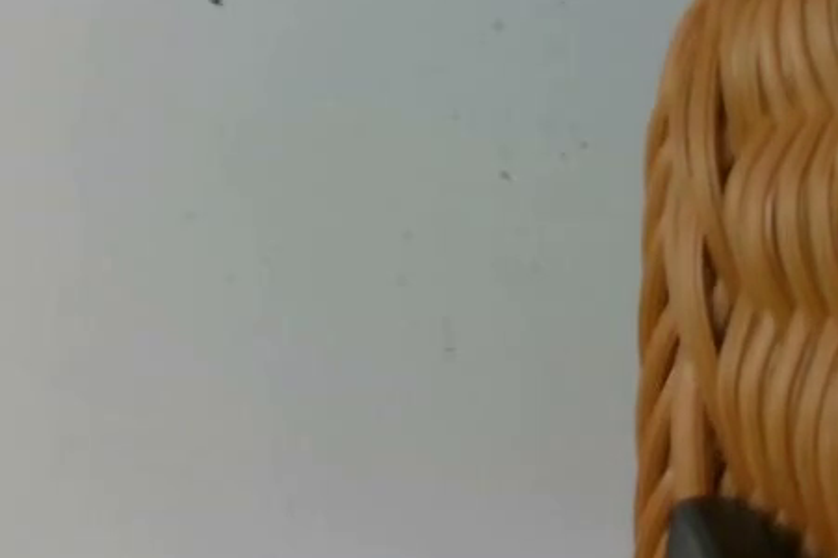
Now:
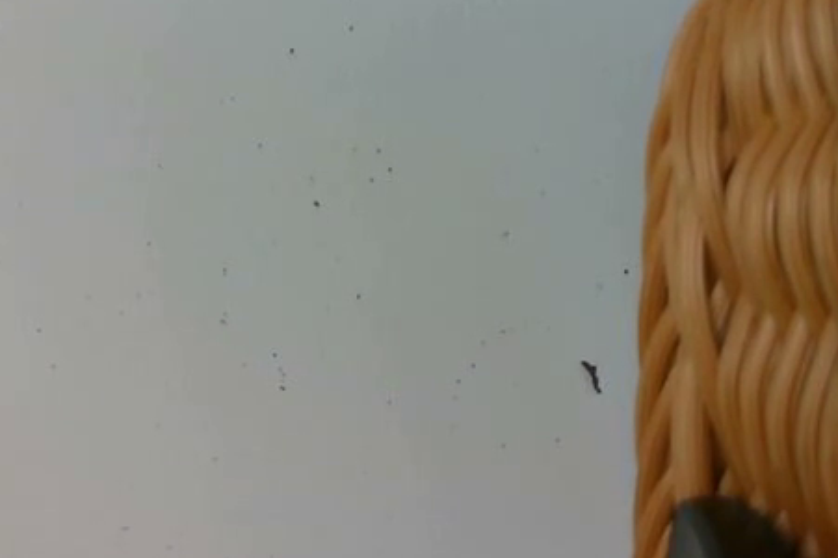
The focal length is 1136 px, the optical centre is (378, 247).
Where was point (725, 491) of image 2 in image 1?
on the gripper
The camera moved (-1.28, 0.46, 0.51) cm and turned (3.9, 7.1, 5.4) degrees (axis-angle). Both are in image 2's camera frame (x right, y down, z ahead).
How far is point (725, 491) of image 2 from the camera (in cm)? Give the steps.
Match in image 1: it moves with the camera, so can't triangulate
Depth ≈ 10.9 cm
